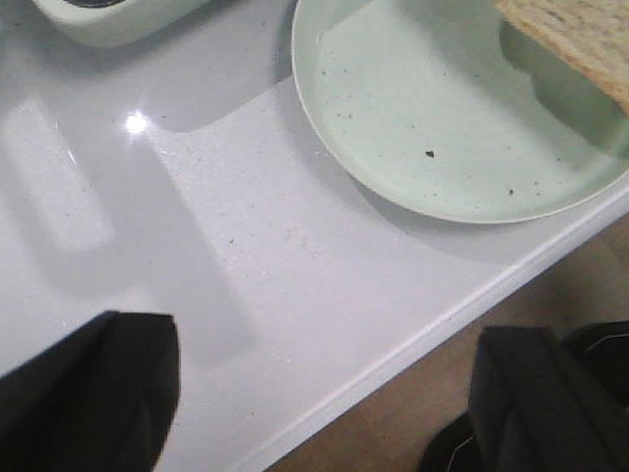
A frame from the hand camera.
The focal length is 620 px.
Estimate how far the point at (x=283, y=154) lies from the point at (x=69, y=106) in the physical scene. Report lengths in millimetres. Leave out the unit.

120

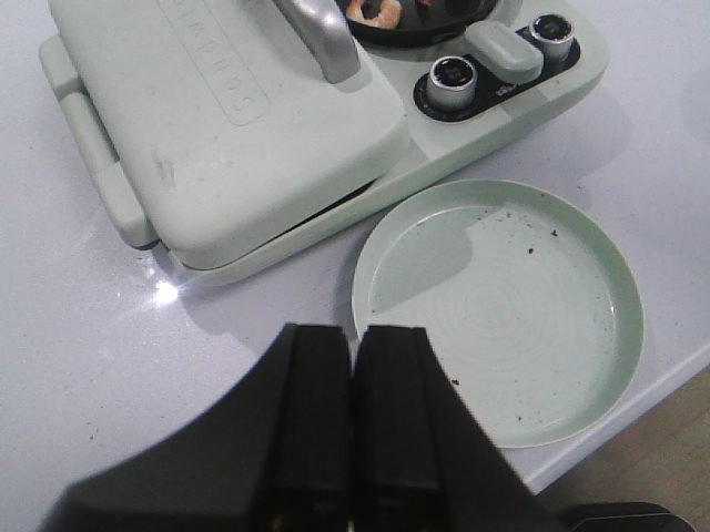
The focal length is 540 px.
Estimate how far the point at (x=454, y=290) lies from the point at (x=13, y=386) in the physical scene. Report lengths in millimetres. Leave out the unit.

297

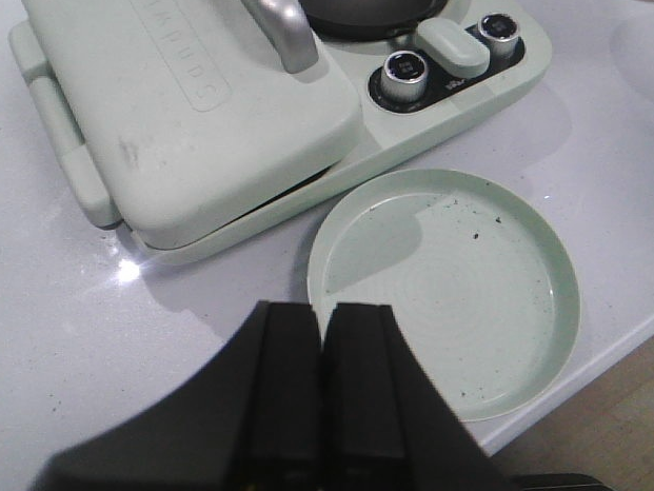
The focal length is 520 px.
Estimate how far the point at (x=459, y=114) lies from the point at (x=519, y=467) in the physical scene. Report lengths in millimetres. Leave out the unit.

895

